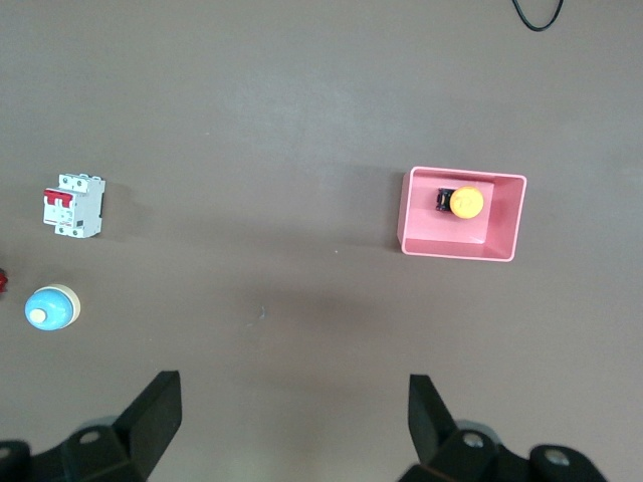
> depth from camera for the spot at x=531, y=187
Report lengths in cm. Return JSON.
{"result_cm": 54.5}
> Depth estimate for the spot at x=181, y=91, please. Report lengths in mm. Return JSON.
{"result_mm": 509}
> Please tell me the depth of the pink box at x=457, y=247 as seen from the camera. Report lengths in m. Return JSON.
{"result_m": 0.528}
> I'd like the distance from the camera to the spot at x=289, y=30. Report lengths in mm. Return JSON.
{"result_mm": 499}
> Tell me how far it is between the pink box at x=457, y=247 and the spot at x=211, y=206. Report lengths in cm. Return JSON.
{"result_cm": 34.3}
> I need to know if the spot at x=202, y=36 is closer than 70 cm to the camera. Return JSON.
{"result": true}
